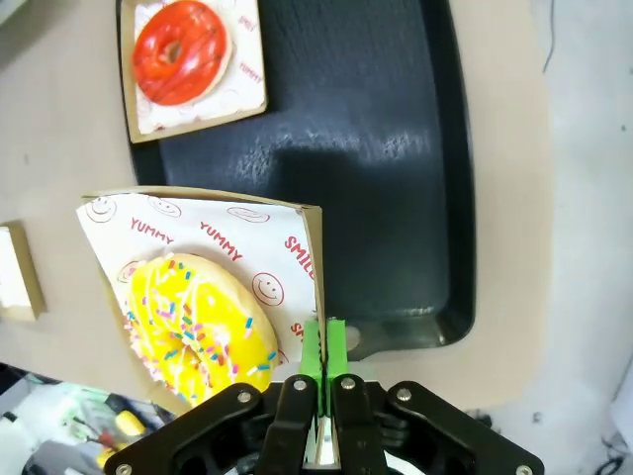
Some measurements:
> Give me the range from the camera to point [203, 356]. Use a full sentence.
Measured from the camera, point [203, 356] is 0.154 meters away.
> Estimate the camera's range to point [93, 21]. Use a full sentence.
Point [93, 21] has a depth from the camera of 0.285 meters.
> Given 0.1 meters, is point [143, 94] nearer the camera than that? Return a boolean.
false
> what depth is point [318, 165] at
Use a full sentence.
Relative to the camera, point [318, 165] sits at a depth of 0.291 meters.
